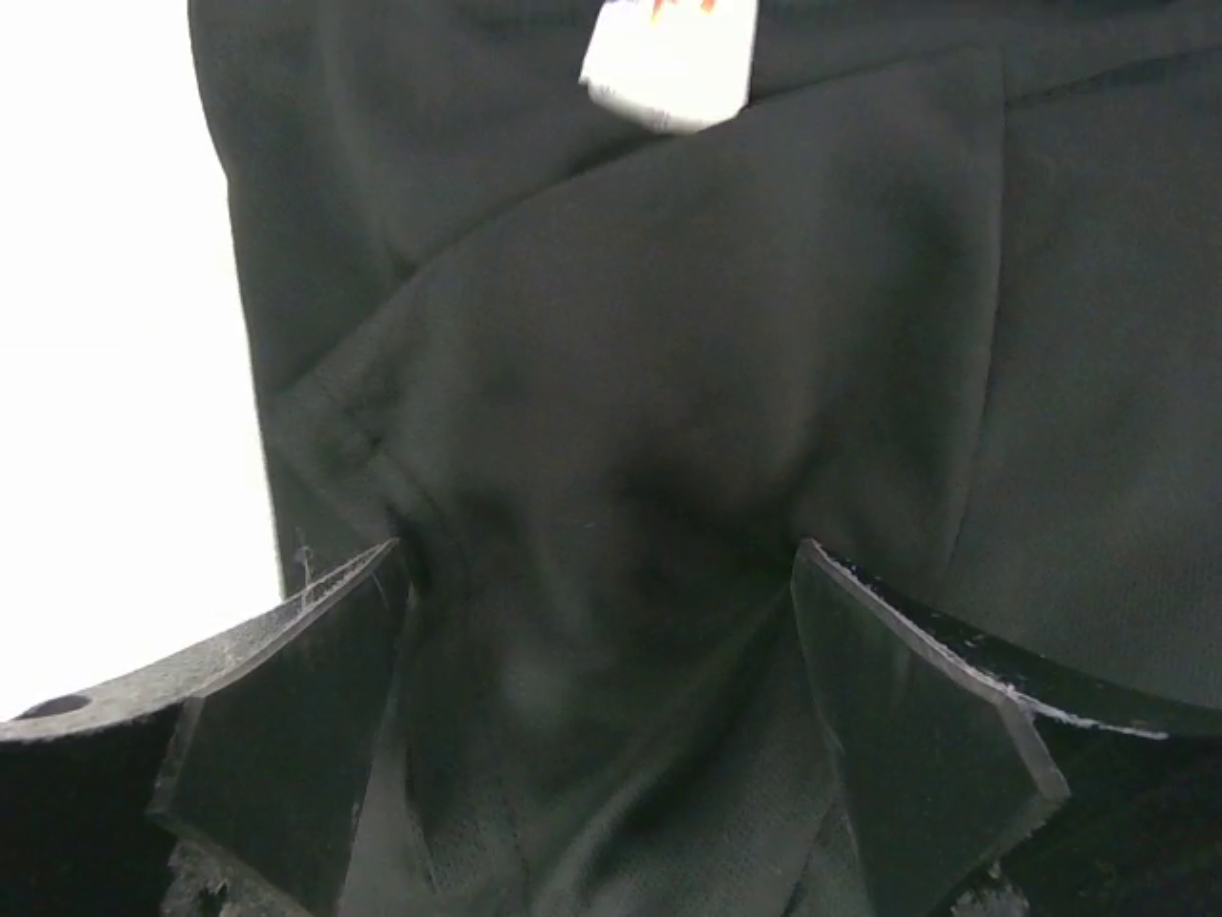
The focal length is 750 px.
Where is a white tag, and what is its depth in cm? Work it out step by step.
Position in the image: (669, 62)
Opposite edges: (583, 66), (751, 66)
Size in the image = 751 - 583 = 168 px
True size ≈ 3.3 cm
Depth = focal length · true size / size in the image = 750 · 3.3 / 168 = 14.7 cm
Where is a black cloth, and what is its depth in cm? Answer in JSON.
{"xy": [892, 316], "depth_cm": 14.5}
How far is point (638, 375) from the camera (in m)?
0.146
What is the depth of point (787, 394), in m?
0.145
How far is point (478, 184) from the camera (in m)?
0.148
